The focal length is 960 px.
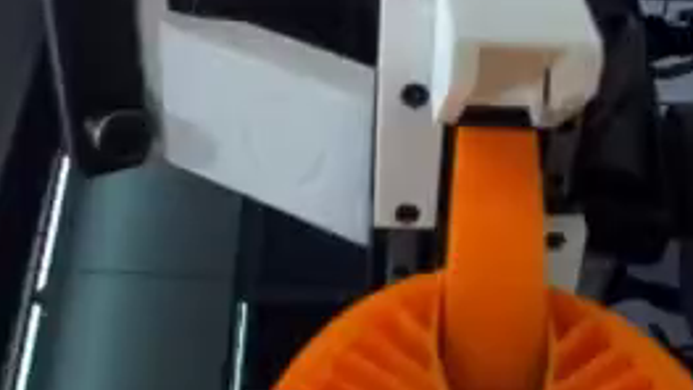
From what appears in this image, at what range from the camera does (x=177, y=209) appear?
3562mm

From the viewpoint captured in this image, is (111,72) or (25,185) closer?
(111,72)

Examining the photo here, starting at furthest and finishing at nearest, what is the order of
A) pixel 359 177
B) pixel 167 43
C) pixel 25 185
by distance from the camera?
pixel 25 185 > pixel 167 43 > pixel 359 177

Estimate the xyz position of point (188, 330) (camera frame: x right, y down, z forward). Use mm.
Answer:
(-524, 461, 3318)

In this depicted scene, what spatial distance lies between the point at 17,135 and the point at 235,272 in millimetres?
1182

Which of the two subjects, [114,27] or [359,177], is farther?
[114,27]

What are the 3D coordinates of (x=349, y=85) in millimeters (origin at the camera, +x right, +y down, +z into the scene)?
(1, -33, 296)

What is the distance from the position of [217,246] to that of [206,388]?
0.528 meters

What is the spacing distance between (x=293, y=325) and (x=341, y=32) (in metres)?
3.091

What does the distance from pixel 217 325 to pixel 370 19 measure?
305.6 centimetres

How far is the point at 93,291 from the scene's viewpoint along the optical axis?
3387mm

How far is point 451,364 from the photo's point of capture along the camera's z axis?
0.144 m

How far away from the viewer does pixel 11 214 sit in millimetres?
2406

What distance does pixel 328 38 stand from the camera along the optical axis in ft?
1.153

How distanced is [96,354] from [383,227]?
123.29 inches

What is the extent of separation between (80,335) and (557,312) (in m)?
3.309

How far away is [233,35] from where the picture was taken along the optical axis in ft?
1.080

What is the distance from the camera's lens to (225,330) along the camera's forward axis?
331.9 cm

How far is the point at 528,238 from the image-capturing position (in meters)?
0.159

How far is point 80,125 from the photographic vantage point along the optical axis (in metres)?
0.349

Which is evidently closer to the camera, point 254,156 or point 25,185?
point 254,156

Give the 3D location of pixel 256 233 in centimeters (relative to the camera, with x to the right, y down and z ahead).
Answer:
(-31.1, 13.9, 349.7)

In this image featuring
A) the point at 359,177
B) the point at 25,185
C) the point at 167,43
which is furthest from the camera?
the point at 25,185
